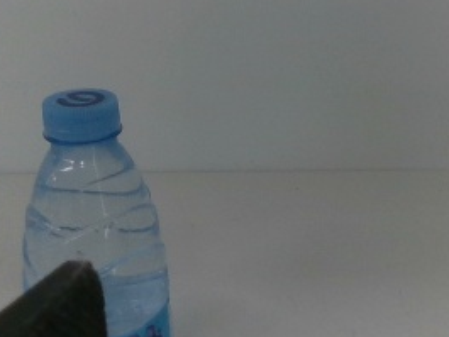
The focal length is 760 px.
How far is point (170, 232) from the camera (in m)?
0.55
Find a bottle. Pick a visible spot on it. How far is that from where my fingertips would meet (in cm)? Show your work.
Where the fingertips would meet: at (336, 325), depth ~ 11.9 cm
Bottle: at (90, 214), depth ~ 32.2 cm
Ahead = object depth - fingertip depth = 32.2 - 11.9 = 20.3 cm
Right of the fingertips ~ -9.1 cm
Down from the fingertips ~ 0.8 cm
Straight-line distance = sqrt(ahead**2 + right**2 + down**2) = sqrt(20.3**2 + (-9.1)**2 + 0.8**2) = 22.3 cm
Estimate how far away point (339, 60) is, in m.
0.62
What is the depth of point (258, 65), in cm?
61.5
